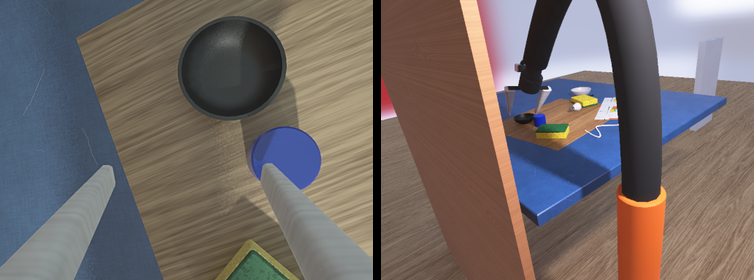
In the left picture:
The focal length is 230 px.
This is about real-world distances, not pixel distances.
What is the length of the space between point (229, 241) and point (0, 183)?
232mm

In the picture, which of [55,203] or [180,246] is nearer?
[180,246]

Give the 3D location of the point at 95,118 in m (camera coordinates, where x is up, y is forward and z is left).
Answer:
(0.021, 0.215, 0.087)

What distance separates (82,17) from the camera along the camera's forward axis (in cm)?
22.6

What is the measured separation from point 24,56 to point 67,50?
5.0 centimetres

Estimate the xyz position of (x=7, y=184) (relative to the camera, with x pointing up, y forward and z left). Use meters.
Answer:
(-0.045, 0.227, 0.180)

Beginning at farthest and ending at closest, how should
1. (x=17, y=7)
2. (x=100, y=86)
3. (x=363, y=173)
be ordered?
1. (x=17, y=7)
2. (x=100, y=86)
3. (x=363, y=173)

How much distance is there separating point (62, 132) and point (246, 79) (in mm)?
180

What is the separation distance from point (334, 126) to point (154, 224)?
168mm

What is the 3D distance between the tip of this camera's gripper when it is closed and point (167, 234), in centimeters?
8.7

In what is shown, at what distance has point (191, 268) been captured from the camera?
189mm

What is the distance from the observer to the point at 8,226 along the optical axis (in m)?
0.224

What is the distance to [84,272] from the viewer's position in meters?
0.206

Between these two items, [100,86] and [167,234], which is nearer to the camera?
[167,234]

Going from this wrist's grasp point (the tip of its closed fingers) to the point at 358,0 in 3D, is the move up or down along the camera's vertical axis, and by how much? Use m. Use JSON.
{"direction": "up", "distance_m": 0.132}

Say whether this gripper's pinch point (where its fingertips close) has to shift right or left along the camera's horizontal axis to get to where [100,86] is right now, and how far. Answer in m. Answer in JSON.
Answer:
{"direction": "left", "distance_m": 0.083}

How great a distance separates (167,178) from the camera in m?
0.198

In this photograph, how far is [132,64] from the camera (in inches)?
8.34

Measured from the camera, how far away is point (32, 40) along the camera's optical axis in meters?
0.234

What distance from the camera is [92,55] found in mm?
220

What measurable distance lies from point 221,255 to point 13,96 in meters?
0.256

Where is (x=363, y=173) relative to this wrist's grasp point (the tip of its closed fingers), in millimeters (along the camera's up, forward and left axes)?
(-5, 36, -134)

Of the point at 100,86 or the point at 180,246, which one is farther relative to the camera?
the point at 100,86

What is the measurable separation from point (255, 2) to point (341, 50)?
81 mm

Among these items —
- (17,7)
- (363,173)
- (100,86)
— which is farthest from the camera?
(17,7)

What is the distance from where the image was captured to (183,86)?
176mm

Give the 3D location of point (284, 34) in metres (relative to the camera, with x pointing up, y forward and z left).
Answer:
(0.089, 0.189, -0.082)
